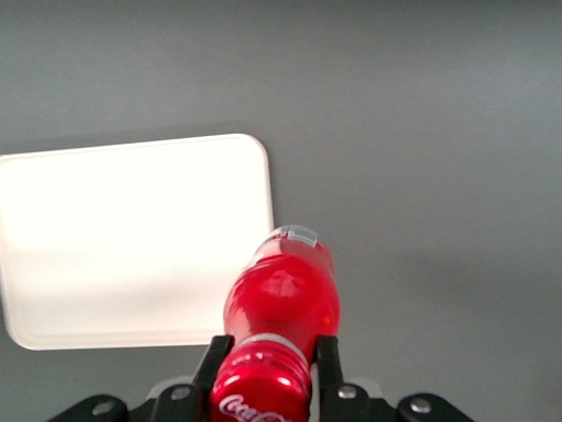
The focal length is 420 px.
What's the 3D distance the spot at pixel (555, 367) to the spot at pixel (208, 36)? 599mm.
Hey, which is nearer the camera, the spot at pixel (119, 385) or the spot at pixel (485, 212)? The spot at pixel (485, 212).
Estimate how far from the lens the spot at pixel (555, 367) is. 513mm.
Quick sanity check: the spot at pixel (435, 56) more than 1100mm out from the camera? No.
